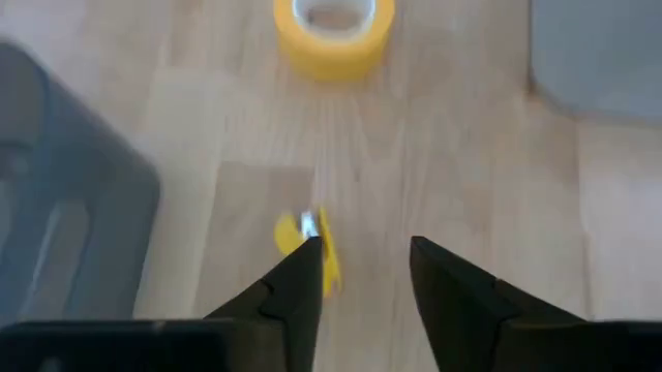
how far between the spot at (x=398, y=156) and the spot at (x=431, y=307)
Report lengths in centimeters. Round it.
Approximately 9 cm.

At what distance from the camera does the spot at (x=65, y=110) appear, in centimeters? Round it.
The camera is 10 cm from the spot at (x=65, y=110).

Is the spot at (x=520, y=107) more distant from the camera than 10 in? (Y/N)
N.

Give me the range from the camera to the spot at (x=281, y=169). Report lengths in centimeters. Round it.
17 cm.

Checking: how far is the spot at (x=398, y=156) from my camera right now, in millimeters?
Roughly 168 mm.

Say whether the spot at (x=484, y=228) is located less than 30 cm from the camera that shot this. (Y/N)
Y.

